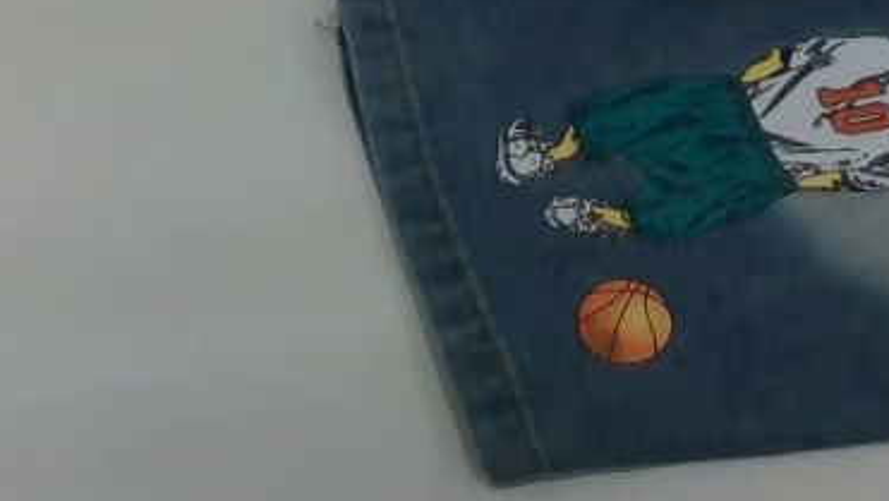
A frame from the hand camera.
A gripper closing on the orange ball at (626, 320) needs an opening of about 25 mm.
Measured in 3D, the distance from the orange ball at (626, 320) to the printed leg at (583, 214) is 36 mm.
